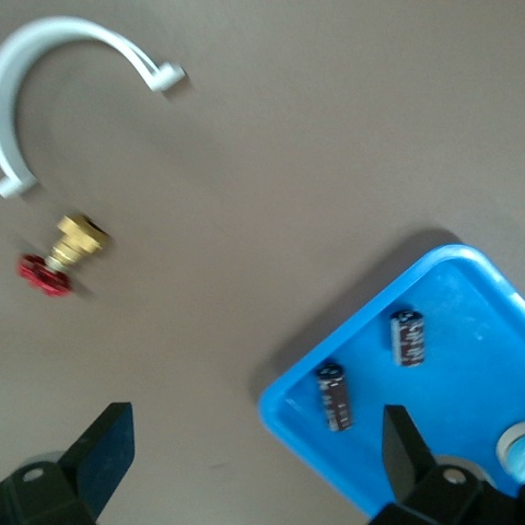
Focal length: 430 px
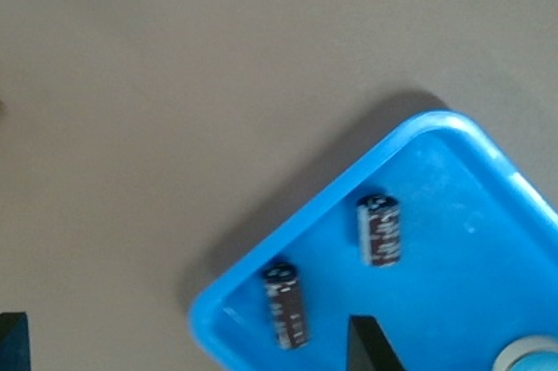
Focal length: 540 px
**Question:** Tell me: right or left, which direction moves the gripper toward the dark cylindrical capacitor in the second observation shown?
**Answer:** right

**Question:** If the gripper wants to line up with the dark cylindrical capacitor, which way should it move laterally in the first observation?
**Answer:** right

